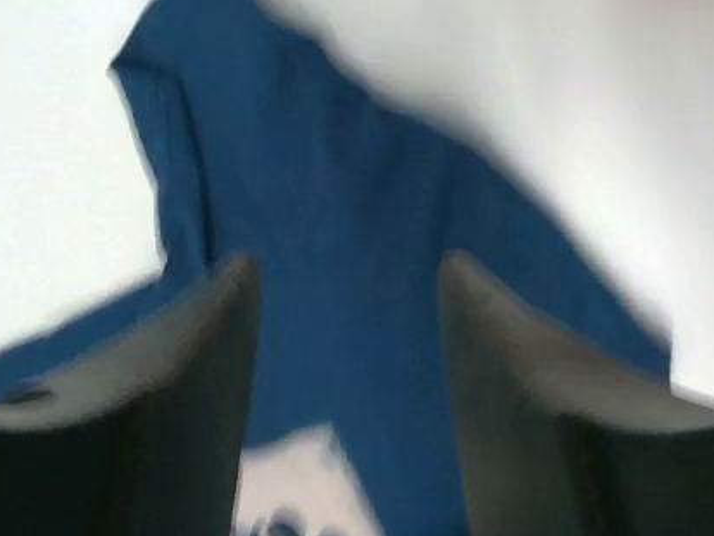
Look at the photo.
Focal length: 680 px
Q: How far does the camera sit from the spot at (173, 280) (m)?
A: 0.421 m
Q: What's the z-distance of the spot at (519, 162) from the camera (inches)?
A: 13.6 in
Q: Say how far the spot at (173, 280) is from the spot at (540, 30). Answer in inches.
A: 10.2 in
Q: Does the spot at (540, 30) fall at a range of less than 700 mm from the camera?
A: yes
